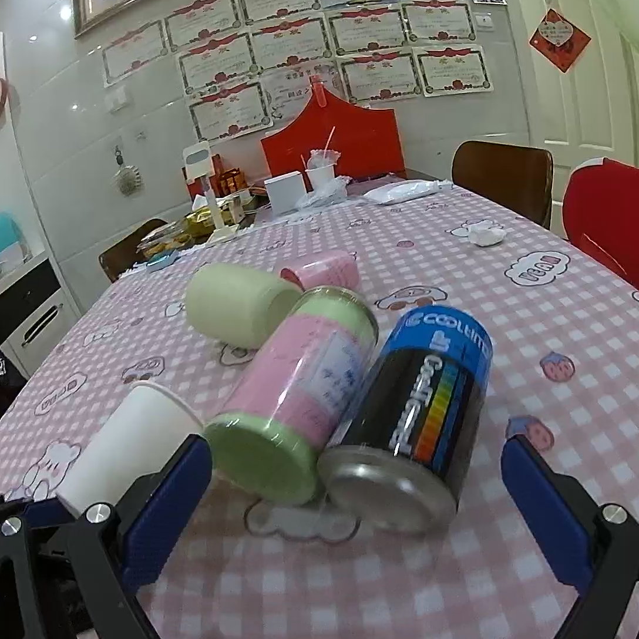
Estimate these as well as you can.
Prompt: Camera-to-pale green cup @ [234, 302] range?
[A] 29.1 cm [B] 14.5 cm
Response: [A]

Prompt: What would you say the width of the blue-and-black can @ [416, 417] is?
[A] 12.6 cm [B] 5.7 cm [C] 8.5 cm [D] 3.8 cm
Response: [B]

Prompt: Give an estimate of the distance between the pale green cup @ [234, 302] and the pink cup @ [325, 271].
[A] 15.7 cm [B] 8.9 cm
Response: [B]

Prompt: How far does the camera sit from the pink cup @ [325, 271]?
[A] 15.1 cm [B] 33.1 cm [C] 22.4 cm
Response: [B]

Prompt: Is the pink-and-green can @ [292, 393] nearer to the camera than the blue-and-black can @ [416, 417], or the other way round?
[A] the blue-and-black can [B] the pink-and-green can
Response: [A]

